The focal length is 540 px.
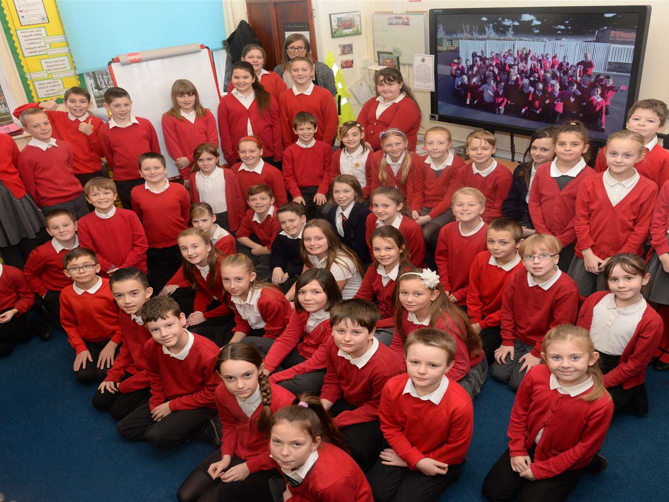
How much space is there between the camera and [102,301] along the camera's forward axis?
307cm

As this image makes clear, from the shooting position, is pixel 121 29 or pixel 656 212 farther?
pixel 121 29

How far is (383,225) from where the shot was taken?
3135 millimetres

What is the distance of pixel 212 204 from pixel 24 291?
1351mm

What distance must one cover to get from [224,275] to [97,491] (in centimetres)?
116

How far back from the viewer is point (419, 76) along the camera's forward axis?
481 cm

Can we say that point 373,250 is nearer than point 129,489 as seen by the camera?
No

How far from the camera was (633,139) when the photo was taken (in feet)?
8.78

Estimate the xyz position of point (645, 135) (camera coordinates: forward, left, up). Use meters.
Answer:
(3.05, -1.71, 0.64)

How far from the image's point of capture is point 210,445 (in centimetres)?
267

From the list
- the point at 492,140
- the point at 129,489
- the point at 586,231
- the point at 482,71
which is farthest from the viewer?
the point at 482,71

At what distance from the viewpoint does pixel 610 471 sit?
231 cm

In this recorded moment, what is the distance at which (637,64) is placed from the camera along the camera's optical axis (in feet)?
11.0

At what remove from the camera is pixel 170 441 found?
259cm

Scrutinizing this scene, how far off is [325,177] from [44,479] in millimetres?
2659

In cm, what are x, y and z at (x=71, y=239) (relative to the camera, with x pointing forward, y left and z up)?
(345, 169, 7)

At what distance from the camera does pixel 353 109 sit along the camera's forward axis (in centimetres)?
576

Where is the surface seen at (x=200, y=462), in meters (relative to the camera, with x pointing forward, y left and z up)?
(2.59, 0.64, -1.01)

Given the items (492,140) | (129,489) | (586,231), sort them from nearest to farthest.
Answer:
(129,489), (586,231), (492,140)

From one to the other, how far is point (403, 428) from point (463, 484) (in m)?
0.39

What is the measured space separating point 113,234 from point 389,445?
2.24 meters

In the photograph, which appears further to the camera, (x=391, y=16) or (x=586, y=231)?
(x=391, y=16)

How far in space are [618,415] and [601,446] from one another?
275 mm
